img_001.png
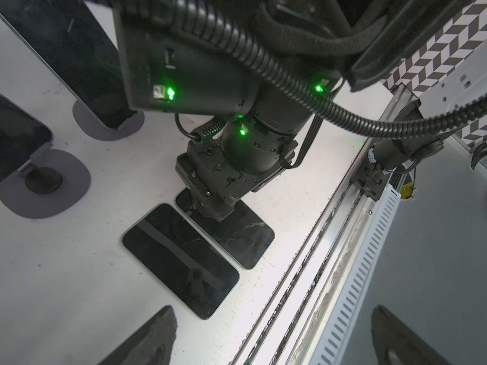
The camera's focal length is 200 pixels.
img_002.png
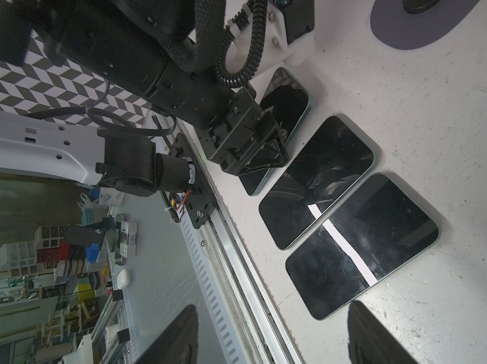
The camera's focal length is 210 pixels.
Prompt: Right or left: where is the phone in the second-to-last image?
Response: left

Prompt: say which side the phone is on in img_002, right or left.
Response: right

